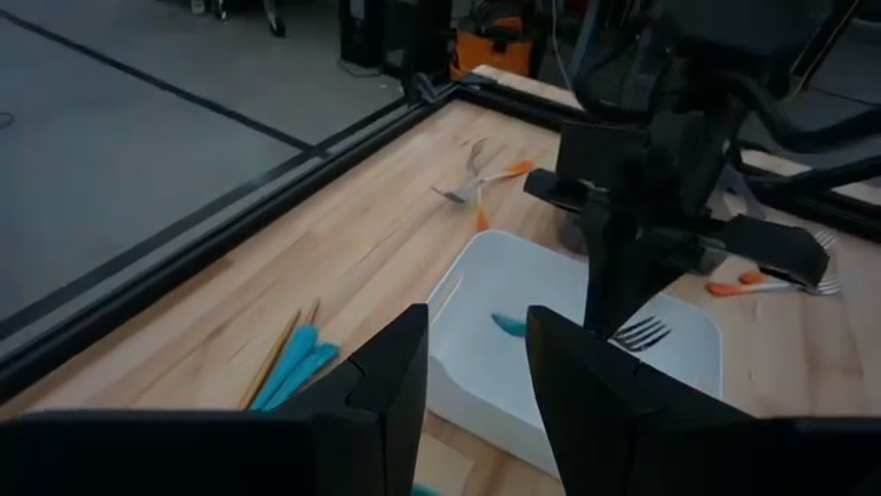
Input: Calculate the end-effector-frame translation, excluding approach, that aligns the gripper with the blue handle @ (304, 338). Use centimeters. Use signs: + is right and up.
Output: [-12.0, -12.9]
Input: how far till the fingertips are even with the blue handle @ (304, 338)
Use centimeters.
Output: 21.1
